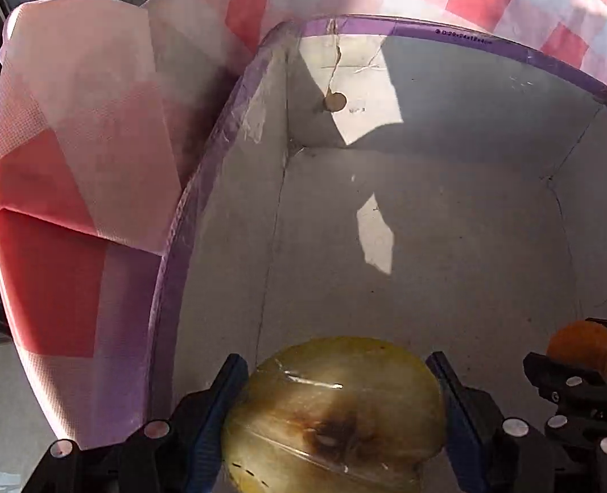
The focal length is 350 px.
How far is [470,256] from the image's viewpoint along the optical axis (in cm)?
23.3

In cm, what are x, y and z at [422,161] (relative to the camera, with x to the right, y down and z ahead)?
(9.3, -6.9, 26.3)

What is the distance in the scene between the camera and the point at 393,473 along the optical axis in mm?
73

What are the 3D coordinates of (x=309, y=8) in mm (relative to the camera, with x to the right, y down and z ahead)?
(0, -202, 248)

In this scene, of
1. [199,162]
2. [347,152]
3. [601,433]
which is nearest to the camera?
[601,433]

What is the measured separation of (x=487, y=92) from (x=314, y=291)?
0.574 feet

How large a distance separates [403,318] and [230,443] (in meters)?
0.157

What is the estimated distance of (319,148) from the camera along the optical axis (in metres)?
0.266

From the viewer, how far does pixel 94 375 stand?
9.1 centimetres

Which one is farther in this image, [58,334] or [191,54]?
[191,54]

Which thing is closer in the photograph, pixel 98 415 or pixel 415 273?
pixel 98 415

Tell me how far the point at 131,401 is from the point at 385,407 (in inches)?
3.36

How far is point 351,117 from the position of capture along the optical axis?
0.237 m

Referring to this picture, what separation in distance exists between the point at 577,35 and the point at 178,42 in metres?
0.374

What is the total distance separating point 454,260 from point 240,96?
0.581 feet

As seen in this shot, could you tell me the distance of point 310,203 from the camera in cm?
25.6

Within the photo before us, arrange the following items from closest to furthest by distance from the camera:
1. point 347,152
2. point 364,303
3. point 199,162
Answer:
point 199,162 < point 364,303 < point 347,152

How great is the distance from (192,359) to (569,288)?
0.264 m

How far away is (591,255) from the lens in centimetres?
20.2

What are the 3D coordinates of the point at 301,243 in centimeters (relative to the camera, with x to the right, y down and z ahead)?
(-0.2, -0.2, 24.4)

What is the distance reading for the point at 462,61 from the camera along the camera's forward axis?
18.4 cm

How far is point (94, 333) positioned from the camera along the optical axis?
94 mm
